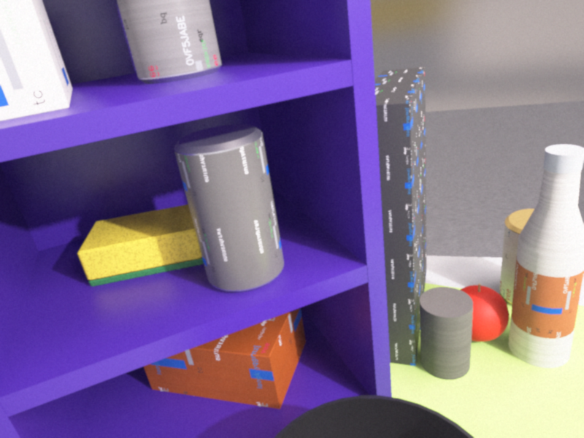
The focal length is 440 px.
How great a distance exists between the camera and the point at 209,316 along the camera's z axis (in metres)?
0.327

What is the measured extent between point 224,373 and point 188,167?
0.234 m

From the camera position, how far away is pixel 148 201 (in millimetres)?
505

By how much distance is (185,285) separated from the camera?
14.61 inches

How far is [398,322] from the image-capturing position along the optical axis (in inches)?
18.45

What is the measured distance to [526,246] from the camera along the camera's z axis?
1.393 feet

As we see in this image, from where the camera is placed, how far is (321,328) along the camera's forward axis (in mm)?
531

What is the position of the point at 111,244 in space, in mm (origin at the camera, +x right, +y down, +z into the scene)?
(-157, 23, 380)

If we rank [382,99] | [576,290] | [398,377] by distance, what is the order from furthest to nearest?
[398,377] → [576,290] → [382,99]

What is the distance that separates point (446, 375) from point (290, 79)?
1.167ft

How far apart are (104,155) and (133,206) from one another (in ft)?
0.217

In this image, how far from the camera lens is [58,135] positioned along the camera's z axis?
0.241m

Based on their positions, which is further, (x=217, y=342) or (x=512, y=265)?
(x=512, y=265)

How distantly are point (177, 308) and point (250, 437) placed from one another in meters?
0.165

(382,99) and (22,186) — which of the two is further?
(22,186)

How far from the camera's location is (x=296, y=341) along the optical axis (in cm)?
49.1

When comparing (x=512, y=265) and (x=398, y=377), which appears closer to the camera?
(x=398, y=377)

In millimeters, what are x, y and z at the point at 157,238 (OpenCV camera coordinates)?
(-118, 17, 382)

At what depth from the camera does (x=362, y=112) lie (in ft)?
1.014

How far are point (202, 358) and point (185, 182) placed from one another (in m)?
0.207

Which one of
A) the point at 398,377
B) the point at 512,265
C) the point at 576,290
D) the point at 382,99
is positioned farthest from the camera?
the point at 512,265

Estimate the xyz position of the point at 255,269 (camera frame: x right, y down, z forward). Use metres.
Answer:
(-0.028, 0.040, 0.340)

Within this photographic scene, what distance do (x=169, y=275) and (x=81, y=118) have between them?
182mm
